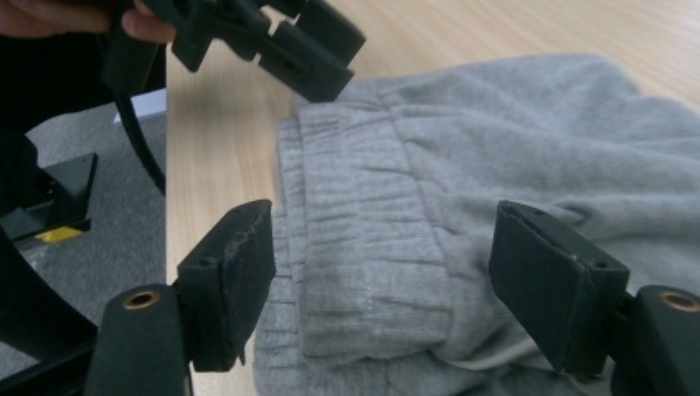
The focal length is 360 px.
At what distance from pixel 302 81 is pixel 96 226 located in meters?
1.149

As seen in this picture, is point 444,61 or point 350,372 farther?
point 444,61

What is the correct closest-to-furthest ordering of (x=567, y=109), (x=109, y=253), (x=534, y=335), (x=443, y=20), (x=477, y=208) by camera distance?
(x=534, y=335), (x=477, y=208), (x=567, y=109), (x=443, y=20), (x=109, y=253)

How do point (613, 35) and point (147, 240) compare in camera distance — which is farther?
point (147, 240)

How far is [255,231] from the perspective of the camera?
0.084 metres

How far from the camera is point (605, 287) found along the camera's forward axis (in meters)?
0.066

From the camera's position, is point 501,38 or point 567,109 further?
point 501,38

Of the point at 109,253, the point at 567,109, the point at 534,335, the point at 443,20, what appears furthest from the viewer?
the point at 109,253

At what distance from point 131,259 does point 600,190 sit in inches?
43.00

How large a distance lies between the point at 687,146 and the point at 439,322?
128 mm

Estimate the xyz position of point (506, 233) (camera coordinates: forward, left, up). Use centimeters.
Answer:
(9.0, -3.9, -0.9)

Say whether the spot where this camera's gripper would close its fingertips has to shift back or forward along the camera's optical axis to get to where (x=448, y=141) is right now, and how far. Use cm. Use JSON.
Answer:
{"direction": "forward", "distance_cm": 4.8}

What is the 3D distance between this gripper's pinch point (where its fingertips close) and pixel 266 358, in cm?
7.2

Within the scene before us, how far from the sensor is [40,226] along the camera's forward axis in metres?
1.043

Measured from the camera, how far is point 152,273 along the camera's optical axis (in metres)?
0.925

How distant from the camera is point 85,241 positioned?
3.357ft

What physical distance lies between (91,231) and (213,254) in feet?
3.991

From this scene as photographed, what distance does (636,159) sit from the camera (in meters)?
0.123

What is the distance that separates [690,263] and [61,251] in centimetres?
130.2

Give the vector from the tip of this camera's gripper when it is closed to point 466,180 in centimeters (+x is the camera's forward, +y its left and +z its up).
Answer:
(2.3, -3.5, 1.3)

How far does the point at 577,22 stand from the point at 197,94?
0.283 m

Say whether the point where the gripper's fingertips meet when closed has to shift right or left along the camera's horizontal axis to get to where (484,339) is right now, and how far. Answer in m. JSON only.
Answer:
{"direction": "right", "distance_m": 0.028}

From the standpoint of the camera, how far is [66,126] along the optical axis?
4.540 feet

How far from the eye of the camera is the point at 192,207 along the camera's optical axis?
20.0 cm

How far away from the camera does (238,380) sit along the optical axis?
140 mm

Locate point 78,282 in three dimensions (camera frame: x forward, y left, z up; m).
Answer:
(0.945, 0.719, -0.226)

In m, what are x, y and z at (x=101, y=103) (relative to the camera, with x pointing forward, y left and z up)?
(1.171, 0.815, 0.312)
